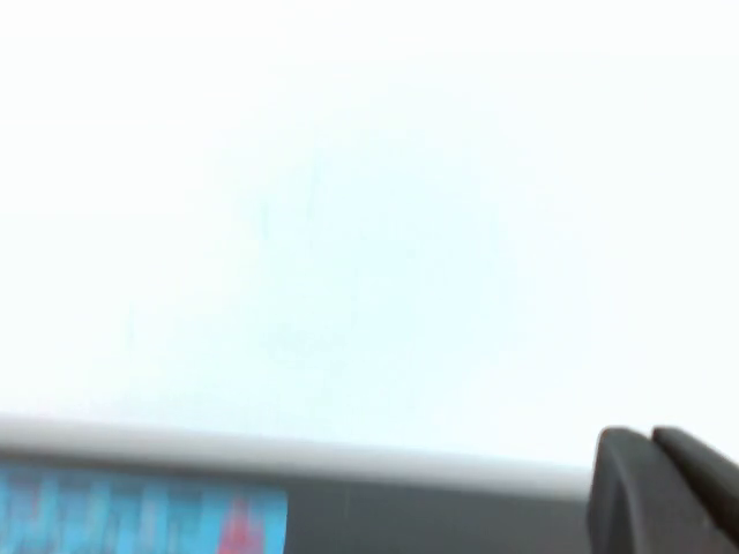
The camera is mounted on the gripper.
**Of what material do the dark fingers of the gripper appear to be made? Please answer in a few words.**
Dark plastic or rubber

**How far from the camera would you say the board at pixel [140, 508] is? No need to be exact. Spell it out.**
twenty-one inches

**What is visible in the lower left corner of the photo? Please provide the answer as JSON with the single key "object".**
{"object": "blue patterned item with a reddish shape on it"}

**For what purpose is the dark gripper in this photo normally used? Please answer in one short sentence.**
It is normally used to grasp and hold objects.

